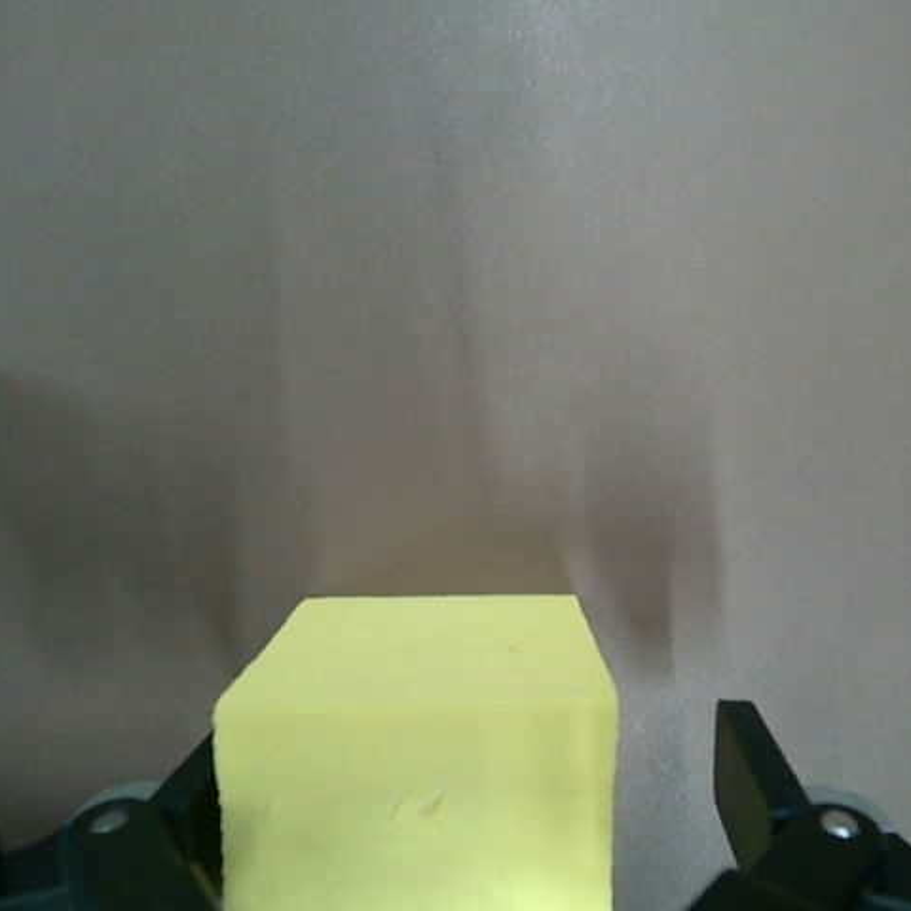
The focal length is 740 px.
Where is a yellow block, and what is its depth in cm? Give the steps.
Pixel: (414, 752)
Edge pixels: (215, 752), (615, 752)
Size in pixels = 615 - 215 = 400 px
True size ≈ 5.8 cm
Distance = focal length × true size / size in pixels = 740 × 5.8 / 400 = 10.7 cm
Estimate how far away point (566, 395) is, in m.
0.168
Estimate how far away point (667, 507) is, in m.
0.172
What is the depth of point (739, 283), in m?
0.169
